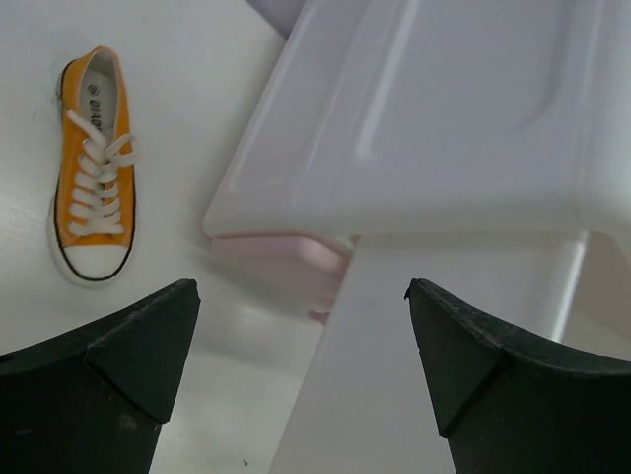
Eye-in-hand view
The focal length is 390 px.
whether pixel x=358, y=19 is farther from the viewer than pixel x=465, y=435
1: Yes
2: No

1

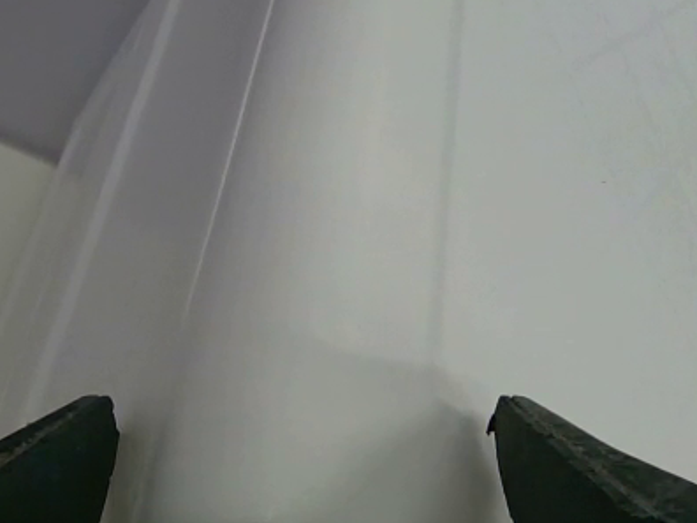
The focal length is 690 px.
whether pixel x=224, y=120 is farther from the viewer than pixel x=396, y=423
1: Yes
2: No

1

